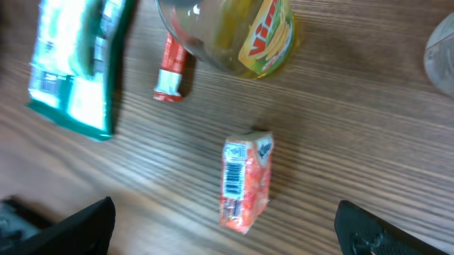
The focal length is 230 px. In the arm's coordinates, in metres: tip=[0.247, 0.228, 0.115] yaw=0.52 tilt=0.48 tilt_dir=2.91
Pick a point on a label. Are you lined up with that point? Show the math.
Label: pixel (267, 46)
Where the gripper would land: (266, 159)
Gap right in the picture ≈ 0.006 m
Gap up in the picture ≈ 0.077 m
Picture right, in the arm's axes = (cos(yaw), sin(yaw)) = (cos(0.52), sin(0.52)) = (0.868, 0.497)
Picture up, in the arm's axes = (-sin(yaw), cos(yaw)) = (-0.497, 0.868)
Move = gap right · picture right + gap up · picture up = 0.006 · (0.868, 0.497) + 0.077 · (-0.497, 0.868) = (-0.033, 0.070) m
New position = tip + move = (0.247, 0.228) + (-0.033, 0.070) = (0.214, 0.298) m
Length of the move = √((-0.033)² + 0.070²) = 0.077 m
Lined up (within 0.02 m)? 0.077 ≥ 0.02, so no
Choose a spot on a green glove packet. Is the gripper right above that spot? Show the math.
Green glove packet: pixel (82, 27)
Where the gripper would land: (266, 159)
Gap right in the picture ≈ -0.195 m
Gap up in the picture ≈ 0.122 m
Picture right, in the arm's axes = (cos(yaw), sin(yaw)) = (cos(0.52), sin(0.52)) = (0.868, 0.497)
Picture up, in the arm's axes = (-sin(yaw), cos(yaw)) = (-0.497, 0.868)
Move = gap right · picture right + gap up · picture up = -0.195 · (0.868, 0.497) + 0.122 · (-0.497, 0.868) = (-0.230, 0.009) m
New position = tip + move = (0.247, 0.228) + (-0.230, 0.009) = (0.017, 0.237) m
Length of the move = √((-0.230)² + 0.009²) = 0.230 m
Lined up (within 0.02 m)? 0.230 ≥ 0.02, so no
